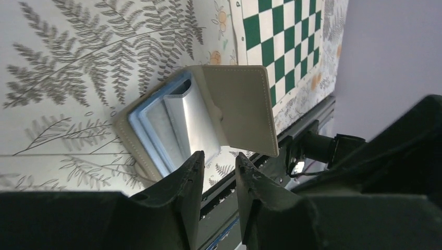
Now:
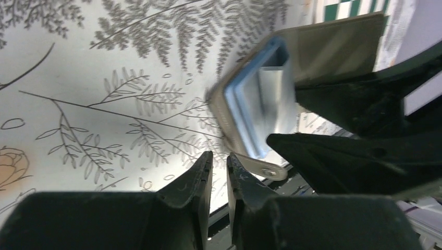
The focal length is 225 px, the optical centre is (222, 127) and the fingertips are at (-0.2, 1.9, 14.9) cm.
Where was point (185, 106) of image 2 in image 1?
[114, 135]
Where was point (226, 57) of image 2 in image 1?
[147, 85]
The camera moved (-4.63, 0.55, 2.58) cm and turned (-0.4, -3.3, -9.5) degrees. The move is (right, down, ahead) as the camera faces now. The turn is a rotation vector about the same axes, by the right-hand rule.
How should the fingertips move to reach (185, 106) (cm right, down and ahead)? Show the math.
Match in image 1: (114, 135)
Lens distortion: small
Corrected for the turn = (114, 135) rotated by (0.4, 3.3, 9.5) degrees = (130, 117)
Shift in x = 130 - 185 = -55 px
Pixels from centre = 130 - 222 = -92 px
Depth = (focal length · move right - pixels from centre · move ahead) / shift = (225 · (-4.63) - (-92) · 2.58) / (-55) = (-1041.75 - (-237.36)) / (-55) = -804.39 / (-55) = 14.6 cm
Right of the camera = (x - centre x) · depth / focal length = (185 - 222) · 14.6 / 225 = -2.4 cm
Down from the camera = (y - centre y) · depth / focal length = (106 - 127) · 14.6 / 225 = -1.4 cm
From the fingertips = (right, down, depth) - fingertips = (-2.4, -1.4, 14.6) - (-0.2, 1.9, 14.9) = (-2.2, -3.3, -0.3) cm
If I closed now, would that point be between the fingertips? no
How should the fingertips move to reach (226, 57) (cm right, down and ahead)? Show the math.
Match in image 1: (147, 85)
Lens distortion: small
Corrected for the turn = (147, 85) rotated by (0.4, 3.3, 9.5) degrees = (169, 74)
Shift in x = 169 - 226 = -57 px
Pixels from centre = 169 - 222 = -53 px
Depth = (focal length · move right - pixels from centre · move ahead) / shift = (225 · (-4.63) - (-53) · 2.58) / (-57) = (-1041.75 - (-136.74)) / (-57) = -905.01 / (-57) = 15.9 cm
Right of the camera = (x - centre x) · depth / focal length = (226 - 222) · 15.9 / 225 = 0.3 cm
Down from the camera = (y - centre y) · depth / focal length = (57 - 127) · 15.9 / 225 = -4.9 cm
From the fingertips = (right, down, depth) - fingertips = (0.3, -4.9, 15.9) - (-0.2, 1.9, 14.9) = (0.5, -6.8, 1.0) cm
If I closed now, would that point be between the fingertips? no
